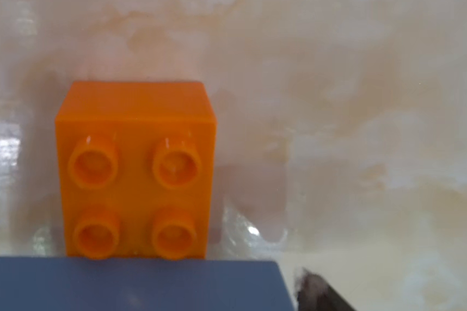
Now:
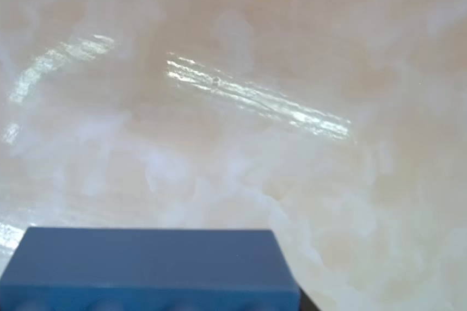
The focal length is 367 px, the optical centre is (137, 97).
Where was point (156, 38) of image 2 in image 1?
out of view
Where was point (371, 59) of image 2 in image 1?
out of view
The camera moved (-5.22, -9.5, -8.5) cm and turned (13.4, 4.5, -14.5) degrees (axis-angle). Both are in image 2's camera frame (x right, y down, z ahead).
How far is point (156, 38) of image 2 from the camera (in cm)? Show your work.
In image 1: out of view, so can't triangulate
Depth ≈ 15.3 cm
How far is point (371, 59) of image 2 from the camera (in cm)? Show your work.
In image 1: out of view, so can't triangulate
Depth ≈ 15.6 cm
